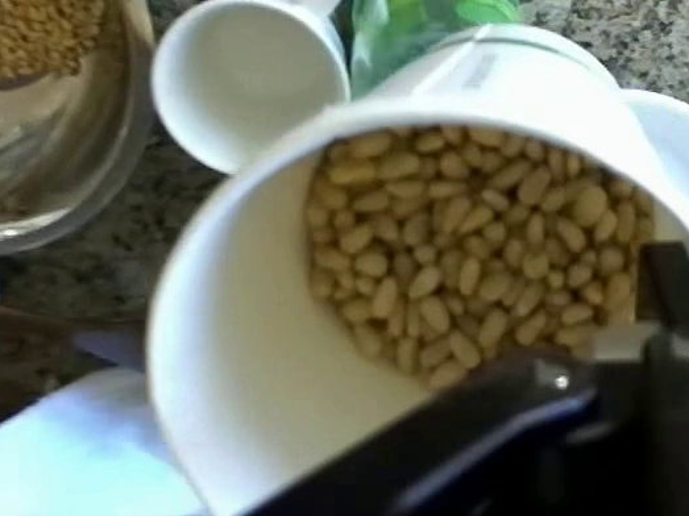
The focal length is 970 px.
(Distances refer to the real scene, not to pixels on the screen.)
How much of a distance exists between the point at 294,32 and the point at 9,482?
301 mm

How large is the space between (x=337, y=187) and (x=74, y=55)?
1.336 feet

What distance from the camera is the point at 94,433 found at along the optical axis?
62.7 centimetres

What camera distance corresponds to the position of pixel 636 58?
55.1 centimetres

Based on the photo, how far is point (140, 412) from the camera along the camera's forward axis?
647 millimetres

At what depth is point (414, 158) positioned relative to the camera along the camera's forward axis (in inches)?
7.59

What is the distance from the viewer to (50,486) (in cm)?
59.7

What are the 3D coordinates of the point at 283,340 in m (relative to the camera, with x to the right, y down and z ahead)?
(-0.011, 0.015, 0.186)

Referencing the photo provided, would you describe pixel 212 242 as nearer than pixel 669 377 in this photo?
No

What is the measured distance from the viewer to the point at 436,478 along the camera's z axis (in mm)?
101

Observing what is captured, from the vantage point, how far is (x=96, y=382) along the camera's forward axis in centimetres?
64.6

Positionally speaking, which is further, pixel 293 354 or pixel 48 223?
pixel 48 223

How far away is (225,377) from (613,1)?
439mm

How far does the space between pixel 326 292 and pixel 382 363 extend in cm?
1.9

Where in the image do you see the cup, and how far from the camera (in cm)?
(241,332), 17.4 cm

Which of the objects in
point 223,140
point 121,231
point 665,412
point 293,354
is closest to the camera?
point 665,412

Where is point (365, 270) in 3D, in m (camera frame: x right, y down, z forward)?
(0.005, 0.002, 0.195)

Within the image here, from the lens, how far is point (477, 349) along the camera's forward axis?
7.74 inches
